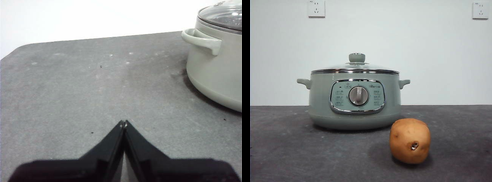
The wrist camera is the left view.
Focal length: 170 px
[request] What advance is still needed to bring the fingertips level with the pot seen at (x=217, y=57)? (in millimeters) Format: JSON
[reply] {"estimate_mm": 152}
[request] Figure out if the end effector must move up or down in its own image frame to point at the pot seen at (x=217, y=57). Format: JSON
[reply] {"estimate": "up"}
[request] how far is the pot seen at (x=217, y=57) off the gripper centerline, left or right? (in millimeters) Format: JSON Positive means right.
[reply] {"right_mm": 144}
